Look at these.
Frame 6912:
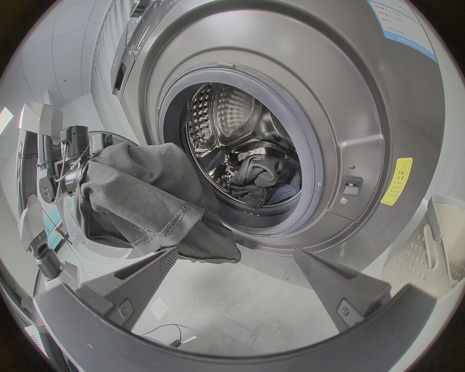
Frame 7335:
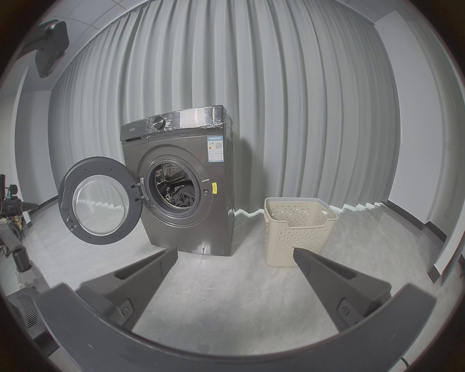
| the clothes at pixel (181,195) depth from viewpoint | 77 centimeters. |
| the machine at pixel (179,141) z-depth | 52 centimeters. |
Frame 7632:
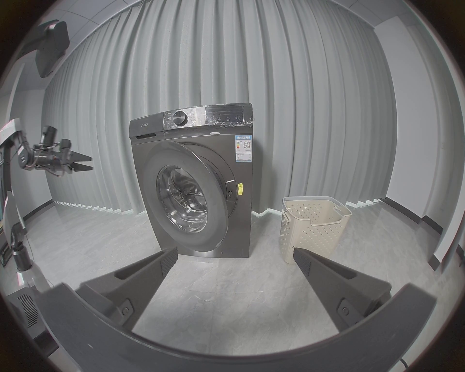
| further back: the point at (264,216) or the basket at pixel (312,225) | The point at (264,216). |
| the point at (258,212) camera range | 121 centimeters. |
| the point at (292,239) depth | 60 centimeters. |
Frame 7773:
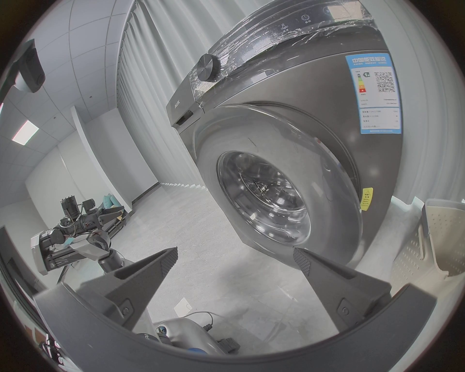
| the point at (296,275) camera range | 48 centimeters. |
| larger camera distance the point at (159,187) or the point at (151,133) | The point at (159,187). |
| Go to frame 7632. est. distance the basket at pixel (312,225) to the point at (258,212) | 70 centimeters. |
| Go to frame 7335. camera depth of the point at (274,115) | 94 centimeters. |
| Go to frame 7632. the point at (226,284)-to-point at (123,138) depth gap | 38 centimeters. |
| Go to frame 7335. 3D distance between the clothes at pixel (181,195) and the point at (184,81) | 97 centimeters. |
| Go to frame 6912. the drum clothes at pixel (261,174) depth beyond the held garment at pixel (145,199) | 22 centimeters. |
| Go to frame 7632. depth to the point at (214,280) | 59 centimeters. |
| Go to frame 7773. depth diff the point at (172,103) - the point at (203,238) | -60 centimeters. |
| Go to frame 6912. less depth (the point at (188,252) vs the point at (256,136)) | The point at (188,252). |
